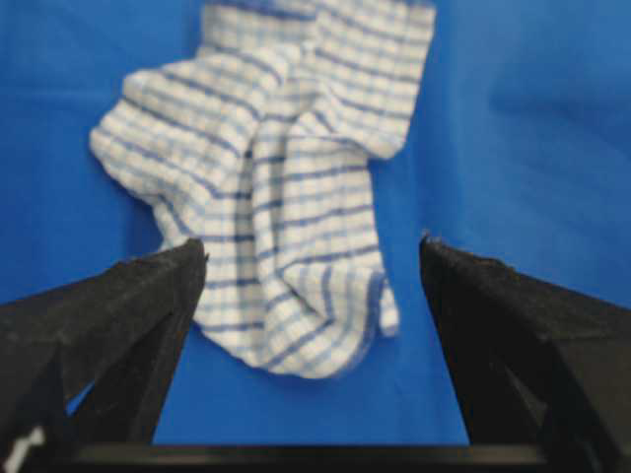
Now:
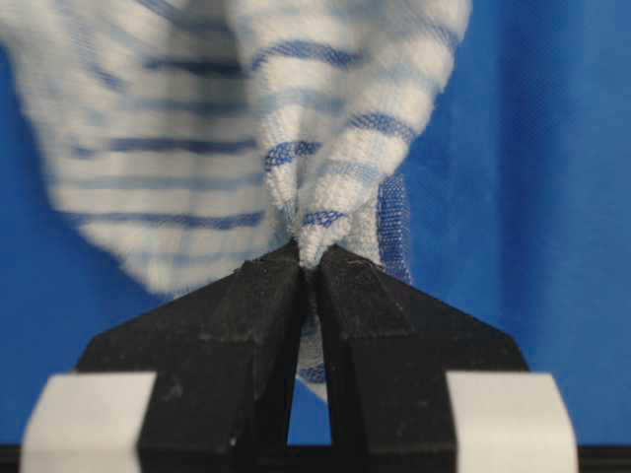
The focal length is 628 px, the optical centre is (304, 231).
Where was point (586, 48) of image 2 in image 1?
[464, 235]
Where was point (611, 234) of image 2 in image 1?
hidden
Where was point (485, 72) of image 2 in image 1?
[407, 249]
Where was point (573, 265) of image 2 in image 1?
hidden
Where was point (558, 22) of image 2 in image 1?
[446, 221]
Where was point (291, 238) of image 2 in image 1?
moved
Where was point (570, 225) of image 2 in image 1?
hidden
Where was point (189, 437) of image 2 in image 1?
on the gripper
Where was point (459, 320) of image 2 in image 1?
on the gripper
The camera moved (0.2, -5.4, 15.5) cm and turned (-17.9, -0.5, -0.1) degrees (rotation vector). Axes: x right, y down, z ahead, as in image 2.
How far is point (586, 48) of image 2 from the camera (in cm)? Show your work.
Same point in image 1: (464, 235)
Lens distortion: small
Corrected for the turn = (464, 235) rotated by (17.9, 0.5, 0.1) degrees = (478, 33)
Shift in x = 478 - 586 = -108 px
Pixels from centre = 478 - 304 = 174 px
Depth = (focal length * move right - pixels from centre * move ahead) / shift = (628 * 0.2 - 174 * 15.5) / (-108) = (125.6 - 2697) / (-108) = -2571.4 / (-108) = 23.8 cm
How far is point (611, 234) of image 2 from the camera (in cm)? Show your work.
Same point in image 1: hidden, so can't triangulate
Depth by eye ≈ 24.0 cm
